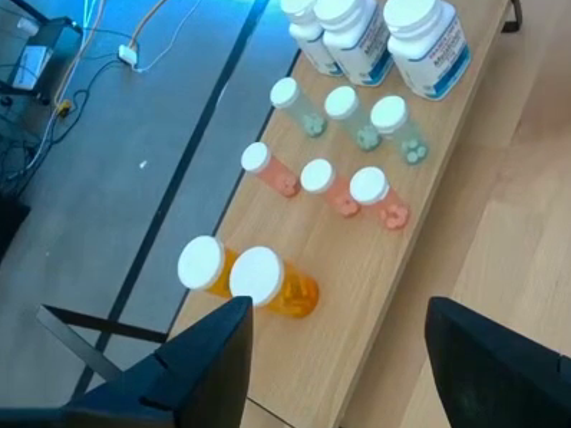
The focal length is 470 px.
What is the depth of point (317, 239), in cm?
40.7
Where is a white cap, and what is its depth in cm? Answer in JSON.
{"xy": [256, 277], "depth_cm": 34.1}
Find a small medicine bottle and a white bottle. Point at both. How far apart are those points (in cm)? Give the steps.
Small medicine bottle: at (342, 102), depth ≈ 36.1 cm
White bottle: at (428, 45), depth ≈ 34.2 cm
Offset across the image ≈ 7.2 cm
Depth offset = 36.1 - 34.2 = 1.9 cm
Straight-line distance = √(offset across the image² + depth offset²) = √(7.2² + 1.9²) = 7.4 cm
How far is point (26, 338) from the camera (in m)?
2.14
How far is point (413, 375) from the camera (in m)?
0.37
